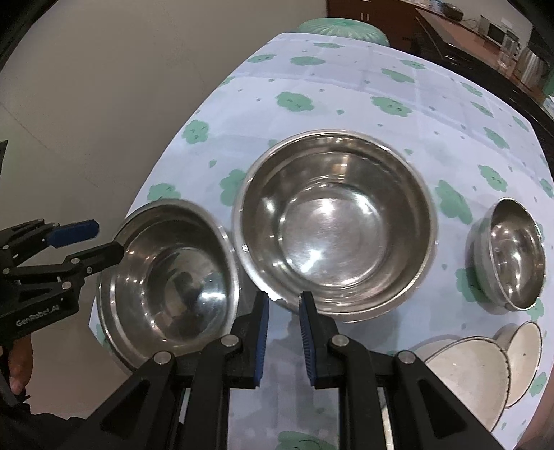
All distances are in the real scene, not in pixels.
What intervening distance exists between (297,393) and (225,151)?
30.9 cm

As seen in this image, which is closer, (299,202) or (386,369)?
(386,369)

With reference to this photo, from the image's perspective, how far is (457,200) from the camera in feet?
0.698

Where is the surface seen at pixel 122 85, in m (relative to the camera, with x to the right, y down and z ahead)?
(-0.390, -0.363, 0.371)

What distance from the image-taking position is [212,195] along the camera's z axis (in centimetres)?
26.9

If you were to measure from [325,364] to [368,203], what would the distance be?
0.198 metres

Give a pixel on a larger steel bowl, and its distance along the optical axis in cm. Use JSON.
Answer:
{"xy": [336, 223], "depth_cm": 23.0}

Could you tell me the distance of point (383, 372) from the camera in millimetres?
59

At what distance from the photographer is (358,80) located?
320 millimetres

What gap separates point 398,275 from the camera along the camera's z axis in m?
0.165

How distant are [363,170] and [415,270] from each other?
11.7 cm

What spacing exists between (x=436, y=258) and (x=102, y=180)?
67.9 cm

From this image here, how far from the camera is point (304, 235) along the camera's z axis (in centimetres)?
23.1

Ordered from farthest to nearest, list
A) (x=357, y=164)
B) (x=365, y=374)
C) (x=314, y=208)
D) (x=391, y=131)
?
(x=391, y=131), (x=314, y=208), (x=357, y=164), (x=365, y=374)

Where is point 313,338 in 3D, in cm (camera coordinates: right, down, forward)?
(1.4, 4.5, 7.9)

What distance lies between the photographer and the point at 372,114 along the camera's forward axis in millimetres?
282

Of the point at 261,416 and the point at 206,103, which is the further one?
the point at 206,103

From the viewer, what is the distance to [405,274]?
15.7cm

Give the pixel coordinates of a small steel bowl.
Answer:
(512, 255)
